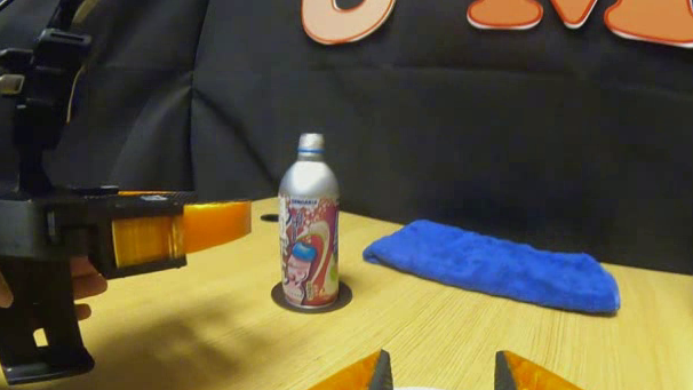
Q: how much farther is pixel (136, 146) compared to pixel (534, 78)
A: 0.41 m
Q: Pixel (484, 100) — depth?
A: 0.51 m
Q: What's the depth of pixel (160, 358) in this frame?
A: 0.27 m
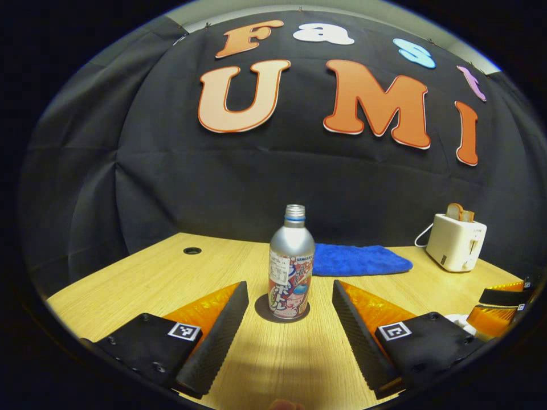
Q: how much farther is pixel (312, 142) compared to pixel (348, 300)
A: 0.36 m
Q: Pixel (286, 111) — depth?
A: 0.46 m
Q: What's the depth of pixel (241, 111) in this frame?
A: 0.48 m
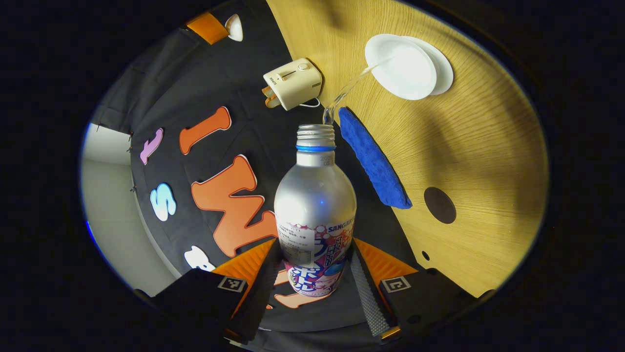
Q: how much farther is pixel (216, 247) compared to pixel (322, 292)
A: 0.41 m
Q: Pixel (371, 285) — depth?
A: 0.07 m
Q: What's the depth of pixel (410, 155) in this frame?
A: 0.26 m
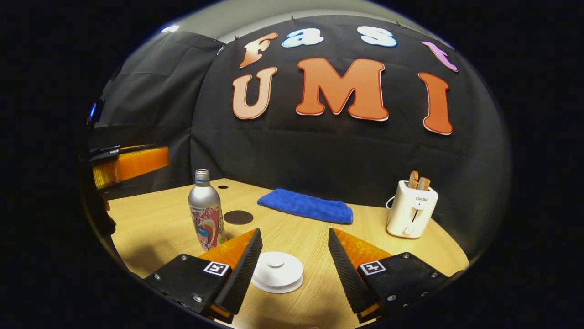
Q: how much farther is pixel (332, 114) compared to pixel (348, 264)
A: 0.43 m
Q: Pixel (209, 130) — depth?
A: 0.83 m
Q: What's the depth of pixel (399, 237) in this frame?
A: 0.29 m
